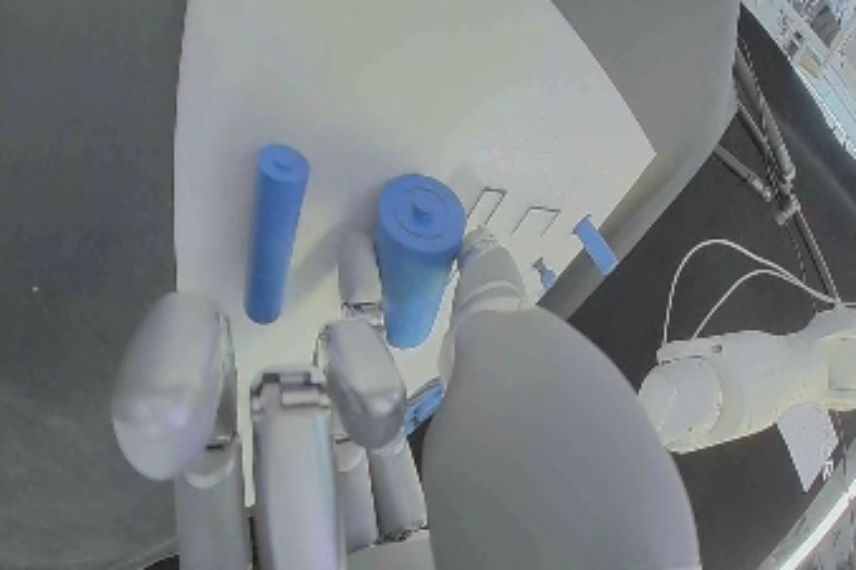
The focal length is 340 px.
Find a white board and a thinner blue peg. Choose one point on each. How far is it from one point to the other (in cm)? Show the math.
White board: pixel (425, 13), depth ≈ 7.6 cm
Thinner blue peg: pixel (273, 228), depth ≈ 8.3 cm
Gap across the image ≈ 6.2 cm
Depth gap = 8.3 − 7.6 = 0.7 cm
Total distance = √(gap across the image² + depth gap²) = √(6.2² + 0.7²) = 6.2 cm
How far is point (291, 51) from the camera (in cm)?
6.5
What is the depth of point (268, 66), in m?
0.064
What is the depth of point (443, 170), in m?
0.130
